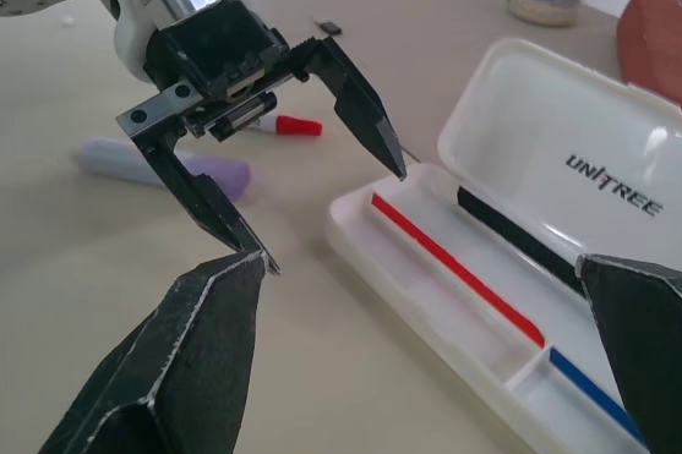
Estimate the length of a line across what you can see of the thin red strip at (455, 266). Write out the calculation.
Actual span ≈ 12.7 cm
Edge pixels: (372, 197), (544, 341)
Apparent span = √((544 − 372)² + (341 − 197)²) = 224 px
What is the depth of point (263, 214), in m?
0.29
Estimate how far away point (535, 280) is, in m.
0.27
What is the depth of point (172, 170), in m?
0.20
